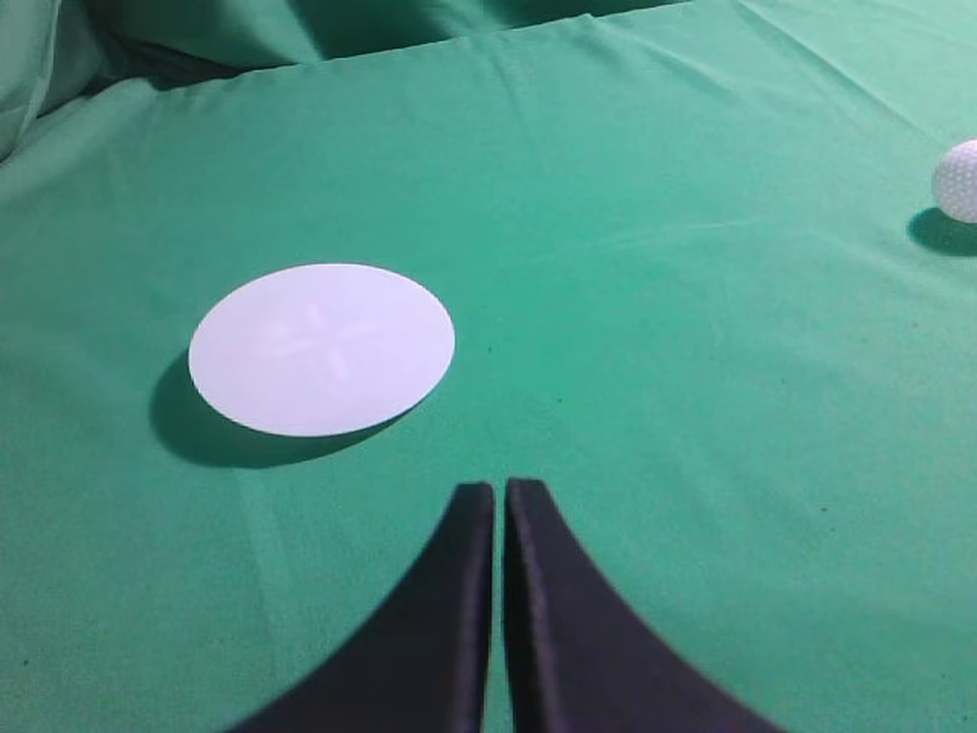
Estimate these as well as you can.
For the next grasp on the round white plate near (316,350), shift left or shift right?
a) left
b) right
a
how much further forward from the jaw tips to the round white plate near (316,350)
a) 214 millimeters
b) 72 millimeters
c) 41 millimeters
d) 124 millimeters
a
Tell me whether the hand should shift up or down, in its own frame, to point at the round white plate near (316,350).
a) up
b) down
b
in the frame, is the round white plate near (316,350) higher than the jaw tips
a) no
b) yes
b
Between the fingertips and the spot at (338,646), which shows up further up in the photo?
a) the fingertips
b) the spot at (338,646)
a
